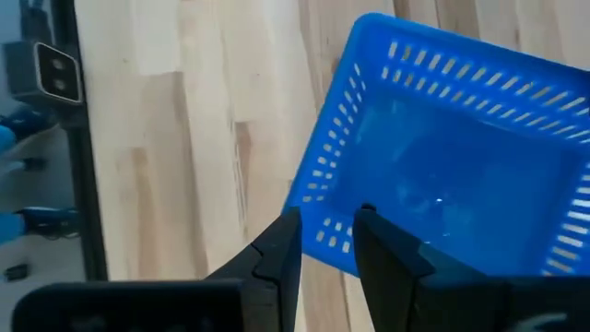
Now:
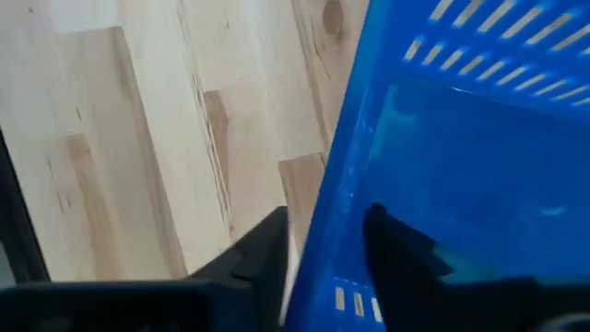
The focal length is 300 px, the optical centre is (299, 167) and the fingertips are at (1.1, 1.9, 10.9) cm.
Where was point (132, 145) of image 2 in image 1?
[178, 157]
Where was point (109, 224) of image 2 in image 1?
[153, 218]
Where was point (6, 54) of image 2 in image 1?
[104, 89]
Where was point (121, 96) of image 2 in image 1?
[175, 121]
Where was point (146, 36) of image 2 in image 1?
[198, 79]
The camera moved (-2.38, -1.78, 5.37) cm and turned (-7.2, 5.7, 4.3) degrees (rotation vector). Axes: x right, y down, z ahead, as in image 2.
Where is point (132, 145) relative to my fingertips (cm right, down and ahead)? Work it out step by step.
Same point in image 1: (178, 157)
Lens distortion: small, but there's too little parallax to triangulate reliably
Depth ≈ 21.8 cm
Right of the camera ≈ -12.3 cm
Down from the camera ≈ -1.6 cm
From the fingertips = (right, down, depth) - fingertips = (-12.3, -1.6, 21.8) - (1.1, 1.9, 10.9) = (-13.4, -3.5, 10.9) cm
Would the fingertips close on that exact spot? no
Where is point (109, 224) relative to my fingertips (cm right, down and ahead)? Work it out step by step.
Same point in image 1: (153, 218)
Lens distortion: small
Without the rotation = (153, 218) rotated by (7.2, -5.7, -4.3) degrees = (120, 194)
Shift in y = 194 - 224 = -30 px
Pixels from centre = 194 - 167 = 27 px
Depth = (focal length * move down - pixels from centre * move ahead) / shift = (300 * (-1.78) - 27 * 5.37) / (-30) = (-534 - 144.99) / (-30) = -678.99 / (-30) = 22.6 cm
Right of the camera ≈ -14.5 cm
Down from the camera ≈ 4.4 cm
From the fingertips = (right, down, depth) - fingertips = (-14.5, 4.4, 22.6) - (1.1, 1.9, 10.9) = (-15.6, 2.5, 11.7) cm
Would the fingertips close on that exact spot? no
